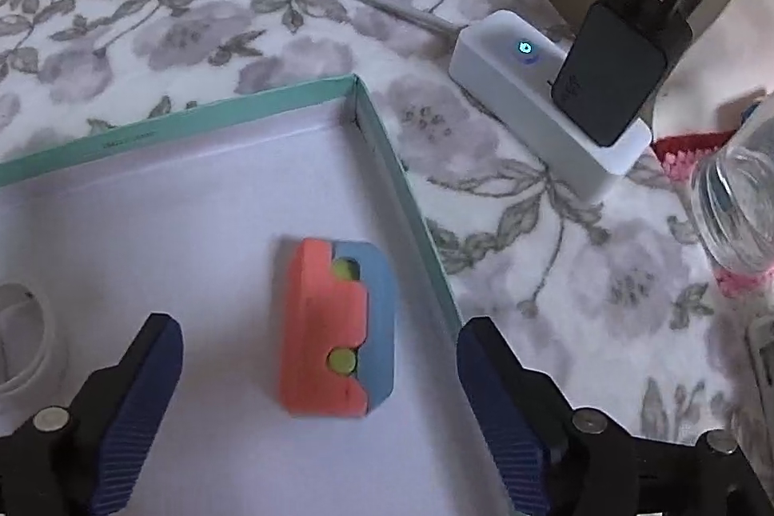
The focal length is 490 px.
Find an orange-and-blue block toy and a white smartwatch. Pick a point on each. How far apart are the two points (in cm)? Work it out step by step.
Orange-and-blue block toy: at (339, 328), depth ≈ 17.8 cm
White smartwatch: at (11, 348), depth ≈ 19.4 cm
Offset in the image plane ≈ 15.6 cm
Depth offset = 19.4 − 17.8 = 1.6 cm
Total distance = √(offset in the image plane² + depth offset²) = √(15.6² + 1.6²) = 15.7 cm
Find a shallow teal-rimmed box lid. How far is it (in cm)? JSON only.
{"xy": [163, 128], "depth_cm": 23.0}
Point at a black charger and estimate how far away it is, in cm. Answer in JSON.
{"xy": [619, 64], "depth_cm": 17.5}
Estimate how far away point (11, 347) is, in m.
0.194
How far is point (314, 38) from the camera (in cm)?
29.1
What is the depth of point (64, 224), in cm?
22.8
